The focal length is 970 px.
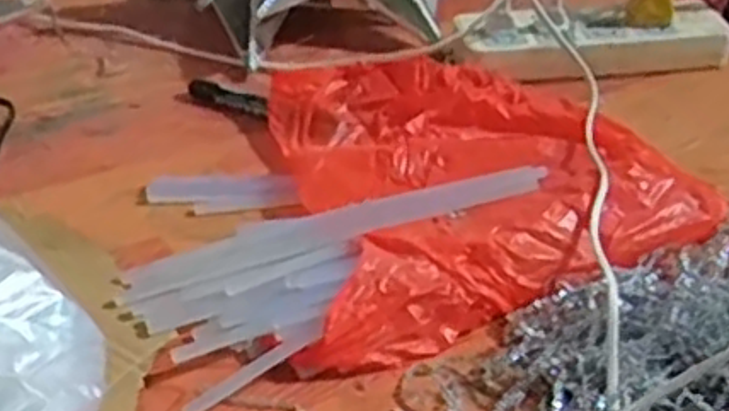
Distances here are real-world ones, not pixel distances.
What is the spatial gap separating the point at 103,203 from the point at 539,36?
1.260ft

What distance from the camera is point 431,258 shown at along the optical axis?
549 mm

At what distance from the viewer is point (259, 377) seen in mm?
503

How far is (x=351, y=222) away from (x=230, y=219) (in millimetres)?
83

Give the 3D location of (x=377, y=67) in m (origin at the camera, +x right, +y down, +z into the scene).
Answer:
(0.011, -0.109, 0.781)

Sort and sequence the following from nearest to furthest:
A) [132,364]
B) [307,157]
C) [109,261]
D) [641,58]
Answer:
[132,364], [109,261], [307,157], [641,58]

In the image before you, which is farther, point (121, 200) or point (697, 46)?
point (697, 46)

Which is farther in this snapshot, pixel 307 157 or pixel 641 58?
pixel 641 58

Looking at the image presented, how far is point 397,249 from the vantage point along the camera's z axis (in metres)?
0.56

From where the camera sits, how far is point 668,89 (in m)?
0.79

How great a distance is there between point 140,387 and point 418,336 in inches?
5.80

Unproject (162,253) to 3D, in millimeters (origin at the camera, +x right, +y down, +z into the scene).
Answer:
(-123, 29, 594)

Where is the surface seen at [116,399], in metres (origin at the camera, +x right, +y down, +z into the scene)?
(-0.124, 0.097, 0.483)

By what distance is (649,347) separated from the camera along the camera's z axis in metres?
0.49

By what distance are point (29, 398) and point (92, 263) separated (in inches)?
7.54

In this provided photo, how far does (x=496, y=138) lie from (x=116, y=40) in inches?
14.31

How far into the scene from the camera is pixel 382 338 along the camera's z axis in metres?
0.51

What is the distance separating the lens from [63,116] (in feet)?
2.42

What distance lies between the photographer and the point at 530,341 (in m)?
0.52

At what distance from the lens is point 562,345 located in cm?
50.3

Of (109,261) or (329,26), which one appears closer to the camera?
(109,261)

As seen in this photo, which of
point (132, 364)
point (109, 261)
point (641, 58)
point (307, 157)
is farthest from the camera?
point (641, 58)

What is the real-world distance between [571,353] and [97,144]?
375 millimetres
